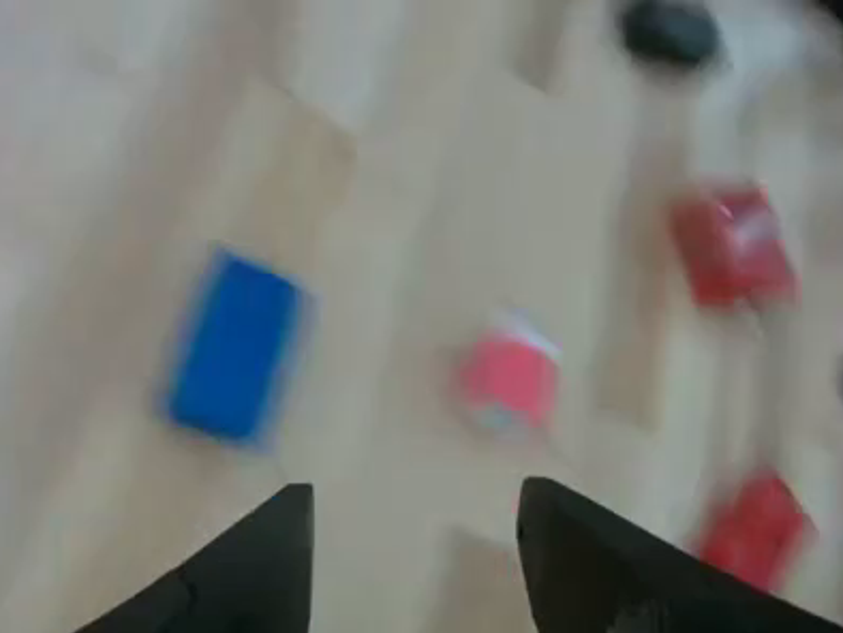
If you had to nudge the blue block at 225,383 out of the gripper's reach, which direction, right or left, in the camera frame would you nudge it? left
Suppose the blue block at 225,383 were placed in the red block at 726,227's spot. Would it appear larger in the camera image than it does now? no
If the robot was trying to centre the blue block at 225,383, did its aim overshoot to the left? no
